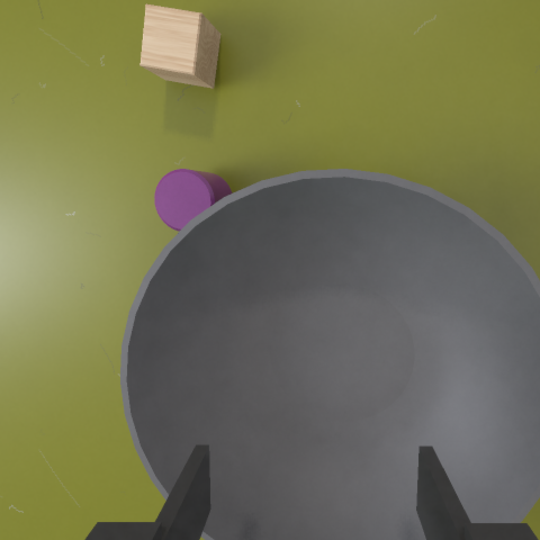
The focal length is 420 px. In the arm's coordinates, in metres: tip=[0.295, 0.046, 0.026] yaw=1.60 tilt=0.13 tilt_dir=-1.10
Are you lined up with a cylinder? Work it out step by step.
Cylinder: pixel (187, 195)
Where the gripper would land: (335, 365)
Gap right in the image ≈ -0.067 m
Gap up in the image ≈ 0.089 m
Image right, in the arm's axes = (cos(yaw), sin(yaw)) = (cos(1.60), sin(1.60)) = (-0.029, 1.000)
Image up, in the arm's axes = (-sin(yaw), cos(yaw)) = (-1.000, -0.029)
Move = gap right × image right + gap up × image up = -0.067 × (-0.029, 1.000) + 0.089 × (-1.000, -0.029) = (-0.087, -0.070) m
Goal = tip + move = (0.295, 0.046) + (-0.087, -0.070) = (0.208, -0.024) m
Length of the move = √((-0.087)² + (-0.070)²) = 0.112 m
Lined up (within 0.02 m)? 0.112 ≥ 0.02, so no
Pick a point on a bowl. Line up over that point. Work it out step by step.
Bowl: pixel (344, 360)
Where the gripper would land: (335, 365)
Gap right in the image ≈ 0.005 m
Gap up in the image ≈ 0.003 m
Image right, in the arm's axes = (cos(yaw), sin(yaw)) = (cos(1.60), sin(1.60)) = (-0.029, 1.000)
Image up, in the arm's axes = (-sin(yaw), cos(yaw)) = (-1.000, -0.029)
Move = gap right × image right + gap up × image up = 0.005 × (-0.029, 1.000) + 0.003 × (-1.000, -0.029) = (-0.003, 0.005) m
Goal = tip + move = (0.295, 0.046) + (-0.003, 0.005) = (0.292, 0.051) m
Length of the move = √((-0.003)² + 0.005²) = 0.006 m
Lined up before the move (within 0.02 m)? 0.006 < 0.02, so yes
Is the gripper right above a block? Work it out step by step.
Block: pixel (180, 46)
Where the gripper would land: (335, 365)
Gap right in the image ≈ -0.070 m
Gap up in the image ≈ 0.153 m
Image right, in the arm's axes = (cos(yaw), sin(yaw)) = (cos(1.60), sin(1.60)) = (-0.029, 1.000)
Image up, in the arm's axes = (-sin(yaw), cos(yaw)) = (-1.000, -0.029)
Move = gap right × image right + gap up × image up = -0.070 × (-0.029, 1.000) + 0.153 × (-1.000, -0.029) = (-0.151, -0.074) m
Goal = tip + move = (0.295, 0.046) + (-0.151, -0.074) = (0.144, -0.028) m
Length of the move = √((-0.151)² + (-0.074)²) = 0.168 m
Lined up (within 0.02 m)? 0.168 ≥ 0.02, so no
